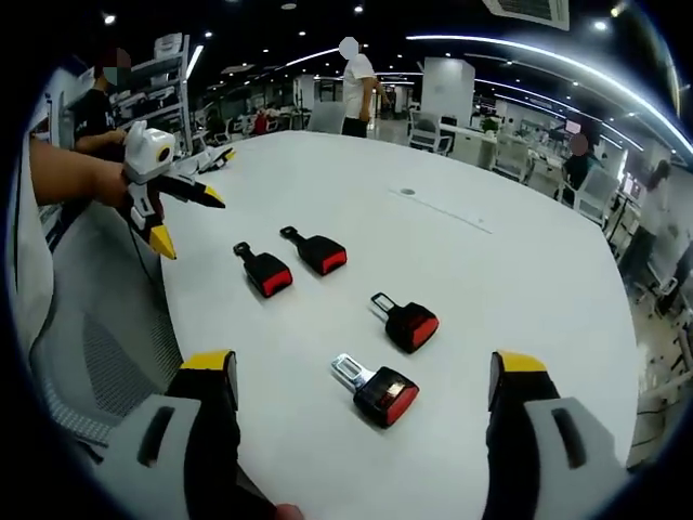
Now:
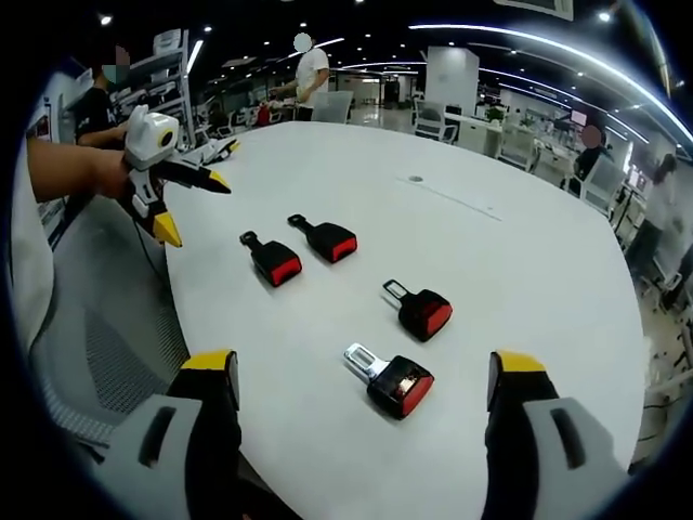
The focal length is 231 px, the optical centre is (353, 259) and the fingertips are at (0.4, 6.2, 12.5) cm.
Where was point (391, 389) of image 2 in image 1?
[377, 399]
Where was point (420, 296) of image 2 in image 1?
[407, 309]
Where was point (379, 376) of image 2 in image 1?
[365, 386]
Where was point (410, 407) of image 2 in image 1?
[395, 417]
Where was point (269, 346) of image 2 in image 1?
[261, 354]
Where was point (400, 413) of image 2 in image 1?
[384, 422]
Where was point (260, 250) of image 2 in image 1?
[252, 261]
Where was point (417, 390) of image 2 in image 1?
[401, 400]
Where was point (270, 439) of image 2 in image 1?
[264, 447]
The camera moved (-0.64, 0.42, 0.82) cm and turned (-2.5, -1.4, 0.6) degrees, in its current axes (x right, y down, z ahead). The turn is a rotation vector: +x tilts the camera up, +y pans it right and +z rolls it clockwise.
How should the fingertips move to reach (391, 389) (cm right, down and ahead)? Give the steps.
Match in image 1: (377, 399)
Lens distortion: too large to triangulate
Depth ≈ 17.9 cm
Right of the camera ≈ 3.4 cm
Down from the camera ≈ 11.5 cm
Offset = (right, down, depth) - fingertips = (3.4, 11.5, 17.9) - (0.4, 6.2, 12.5) = (3.0, 5.3, 5.4) cm
Between the fingers? no
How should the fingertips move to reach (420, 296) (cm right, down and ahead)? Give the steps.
Match in image 1: (407, 309)
Lens distortion: small
With the camera's turn undone = (407, 309) rotated by (2.5, 1.4, -0.6) degrees = (413, 298)
Shift in x = 413 - 420 = -7 px, too small to triangulate
Depth ≈ 26.6 cm
Right of the camera ≈ 8.0 cm
Down from the camera ≈ 4.4 cm
Offset = (right, down, depth) - fingertips = (8.0, 4.4, 26.6) - (0.4, 6.2, 12.5) = (7.6, -1.8, 14.1) cm
Between the fingers? no
